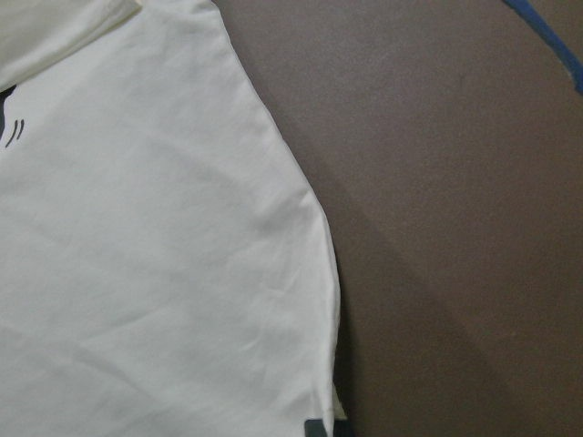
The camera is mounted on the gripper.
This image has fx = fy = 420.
Given point x=159, y=243 and point x=191, y=421, the farther one from the lens is point x=159, y=243.
Relative to the camera, point x=433, y=193 sits at a depth of 8 inches.
The range from the camera to point x=448, y=45 is 9 inches.
Point x=306, y=281 sits 8 inches from the camera.
The depth of point x=395, y=151 is 8 inches.
The Euclidean distance from point x=306, y=281 to point x=433, y=193 measures 3 inches.
